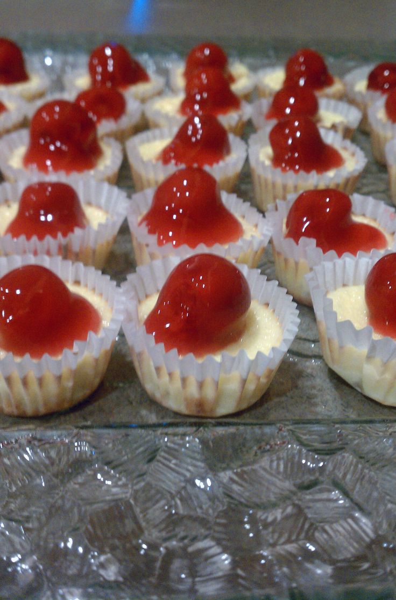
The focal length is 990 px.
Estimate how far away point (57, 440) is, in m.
0.227
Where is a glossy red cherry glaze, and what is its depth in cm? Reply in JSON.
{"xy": [200, 306], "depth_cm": 25.6}
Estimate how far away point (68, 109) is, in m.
0.351
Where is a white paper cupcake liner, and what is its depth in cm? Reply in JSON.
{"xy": [209, 372], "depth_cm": 25.6}
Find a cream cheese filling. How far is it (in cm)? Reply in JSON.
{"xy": [252, 335], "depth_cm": 27.0}
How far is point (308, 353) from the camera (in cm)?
29.2
